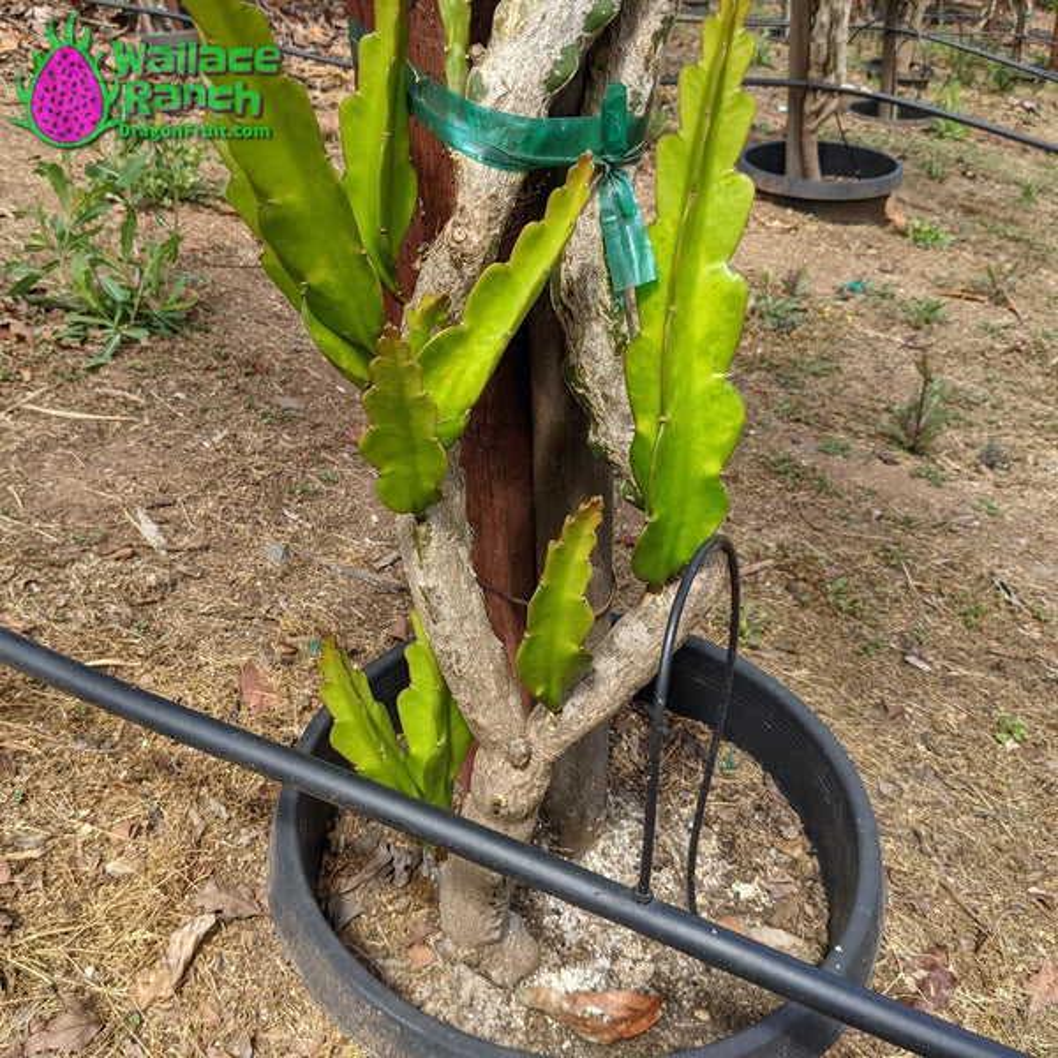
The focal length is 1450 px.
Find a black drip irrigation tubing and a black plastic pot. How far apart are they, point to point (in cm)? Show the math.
Black drip irrigation tubing: pixel (894, 101), depth ≈ 273.4 cm
Black plastic pot: pixel (838, 184), depth ≈ 391.1 cm
Offset in the image plane ≈ 19.0 cm
Depth offset = 391.1 - 273.4 = 117.7 cm
Distance = √(offset in the image plane² + depth offset²) = √(19.0² + 117.7²) = 119.2 cm
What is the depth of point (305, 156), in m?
1.36
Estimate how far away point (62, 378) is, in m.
2.51
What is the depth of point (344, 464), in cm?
250.3
